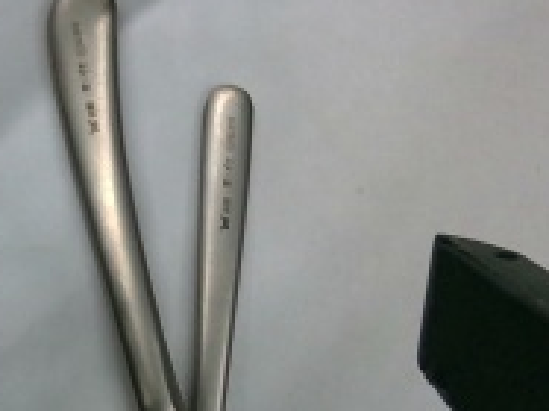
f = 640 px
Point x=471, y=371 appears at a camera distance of 94 millimetres.
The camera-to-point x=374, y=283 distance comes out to 175 millimetres.
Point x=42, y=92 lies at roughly 152 millimetres from the camera.
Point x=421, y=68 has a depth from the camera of 189 millimetres.
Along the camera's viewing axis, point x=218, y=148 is 163 millimetres out.
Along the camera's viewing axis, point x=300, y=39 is 178 millimetres out.
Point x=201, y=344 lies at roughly 155 millimetres from the camera.
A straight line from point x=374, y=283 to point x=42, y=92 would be 99 millimetres long.
